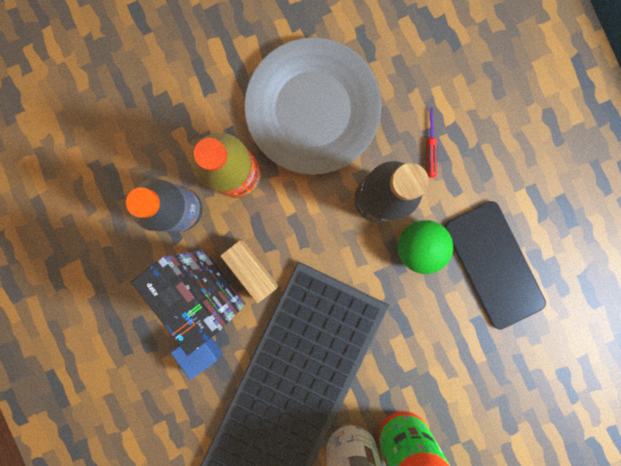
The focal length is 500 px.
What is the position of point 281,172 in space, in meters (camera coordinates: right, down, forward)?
(-0.038, -0.079, 0.658)

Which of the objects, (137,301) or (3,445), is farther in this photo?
(3,445)

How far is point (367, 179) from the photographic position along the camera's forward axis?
20.36 inches

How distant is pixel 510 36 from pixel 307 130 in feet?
0.950

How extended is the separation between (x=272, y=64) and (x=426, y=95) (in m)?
0.202

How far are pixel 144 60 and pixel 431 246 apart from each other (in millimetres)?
436

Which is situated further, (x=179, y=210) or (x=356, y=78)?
(x=356, y=78)

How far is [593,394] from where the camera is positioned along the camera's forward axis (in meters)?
0.655

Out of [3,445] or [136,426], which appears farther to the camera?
[3,445]

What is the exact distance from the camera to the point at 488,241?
64.7cm

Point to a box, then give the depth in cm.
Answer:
[189,297], 47.6 cm

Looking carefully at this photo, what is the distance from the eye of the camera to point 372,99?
2.102 ft

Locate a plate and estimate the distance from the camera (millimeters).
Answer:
(313,106), 653 millimeters

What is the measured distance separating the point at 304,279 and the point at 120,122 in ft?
1.035

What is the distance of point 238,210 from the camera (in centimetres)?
65.8

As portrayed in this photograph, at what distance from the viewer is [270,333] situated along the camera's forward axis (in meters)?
0.644

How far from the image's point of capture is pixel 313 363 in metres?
0.641

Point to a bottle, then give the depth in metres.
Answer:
(390, 191), 0.451 metres

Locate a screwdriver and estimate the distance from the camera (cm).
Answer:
[431, 151], 64.4 cm

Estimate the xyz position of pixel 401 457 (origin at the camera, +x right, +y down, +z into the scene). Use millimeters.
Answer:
(98, 241, 542)

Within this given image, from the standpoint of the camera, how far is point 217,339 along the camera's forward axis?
2.161 feet
